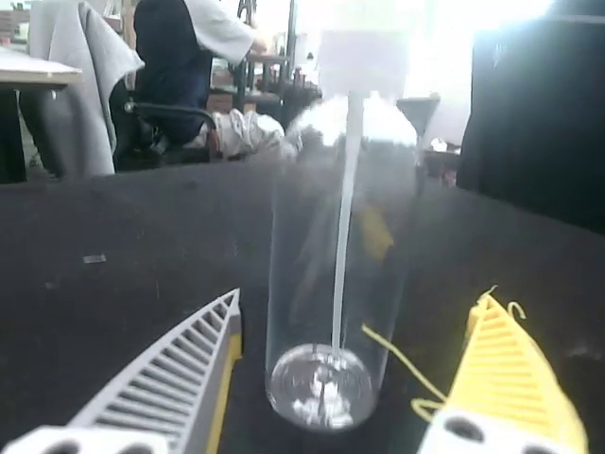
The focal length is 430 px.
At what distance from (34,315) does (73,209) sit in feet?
0.399

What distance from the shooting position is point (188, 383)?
0.090 metres

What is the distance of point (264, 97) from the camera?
2.239 metres

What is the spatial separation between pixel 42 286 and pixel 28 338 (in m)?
0.041

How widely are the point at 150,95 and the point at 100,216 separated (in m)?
1.637

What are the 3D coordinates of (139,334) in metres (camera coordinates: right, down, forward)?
(-0.065, 0.048, 0.183)

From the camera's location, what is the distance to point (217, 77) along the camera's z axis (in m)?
2.188

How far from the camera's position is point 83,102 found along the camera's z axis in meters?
1.548

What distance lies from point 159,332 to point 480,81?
1.988 feet

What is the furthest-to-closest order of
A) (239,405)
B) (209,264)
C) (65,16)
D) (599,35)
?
(65,16) → (599,35) → (209,264) → (239,405)

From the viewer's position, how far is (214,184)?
0.376 metres

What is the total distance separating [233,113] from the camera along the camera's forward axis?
2.029 meters

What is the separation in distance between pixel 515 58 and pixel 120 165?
5.282ft

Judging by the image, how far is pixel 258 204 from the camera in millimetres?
346

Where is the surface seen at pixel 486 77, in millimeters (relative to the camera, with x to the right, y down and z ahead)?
(275, -203, 610)

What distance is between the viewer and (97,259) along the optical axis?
236mm

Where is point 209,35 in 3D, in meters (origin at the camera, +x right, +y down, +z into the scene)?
(-0.313, -0.704, 1.640)

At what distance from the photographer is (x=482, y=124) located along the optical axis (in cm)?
65.0

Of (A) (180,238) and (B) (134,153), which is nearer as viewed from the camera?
(A) (180,238)

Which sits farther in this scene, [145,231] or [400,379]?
[145,231]

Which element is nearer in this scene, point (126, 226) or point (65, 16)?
point (126, 226)

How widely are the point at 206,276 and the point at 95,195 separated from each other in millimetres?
137

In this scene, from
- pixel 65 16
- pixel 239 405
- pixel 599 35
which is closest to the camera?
pixel 239 405
